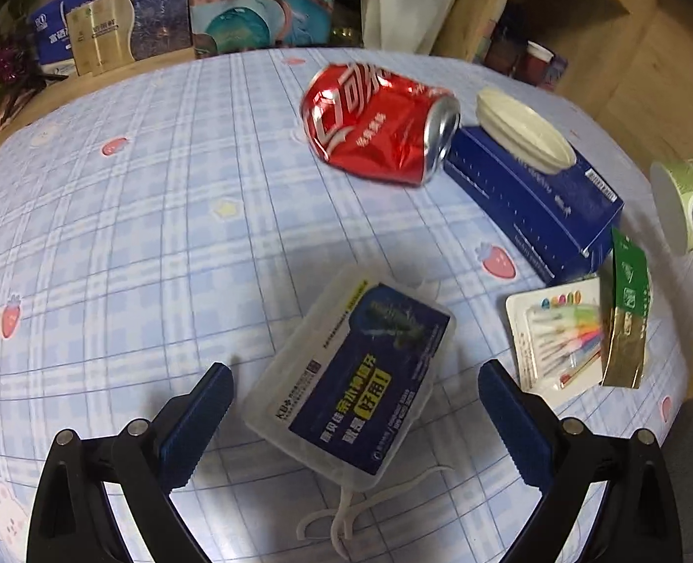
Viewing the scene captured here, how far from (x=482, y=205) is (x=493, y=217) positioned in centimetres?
1.1

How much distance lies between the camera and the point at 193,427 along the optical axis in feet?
0.246

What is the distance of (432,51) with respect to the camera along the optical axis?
440 mm

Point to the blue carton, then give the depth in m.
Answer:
(534, 199), 0.149 m

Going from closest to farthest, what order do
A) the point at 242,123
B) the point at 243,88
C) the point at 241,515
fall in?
1. the point at 241,515
2. the point at 242,123
3. the point at 243,88

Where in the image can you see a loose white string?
[340,516]

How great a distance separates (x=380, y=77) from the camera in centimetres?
18.7

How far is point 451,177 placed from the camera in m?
0.207

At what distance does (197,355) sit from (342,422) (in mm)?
73

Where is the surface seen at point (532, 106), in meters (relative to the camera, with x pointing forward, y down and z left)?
(0.365, -0.285, -0.301)

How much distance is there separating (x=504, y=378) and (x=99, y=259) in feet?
0.684

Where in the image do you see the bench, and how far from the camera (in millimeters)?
[108,243], 140 millimeters

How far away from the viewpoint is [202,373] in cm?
11.8

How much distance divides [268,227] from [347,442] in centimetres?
11.8

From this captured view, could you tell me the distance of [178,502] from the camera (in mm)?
87

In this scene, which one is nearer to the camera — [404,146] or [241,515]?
[241,515]

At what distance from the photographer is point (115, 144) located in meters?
0.184

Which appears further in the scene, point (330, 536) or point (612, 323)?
point (612, 323)

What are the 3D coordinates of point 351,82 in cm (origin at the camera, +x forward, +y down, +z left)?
(17.2, -13.3, -0.3)

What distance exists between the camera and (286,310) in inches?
5.49
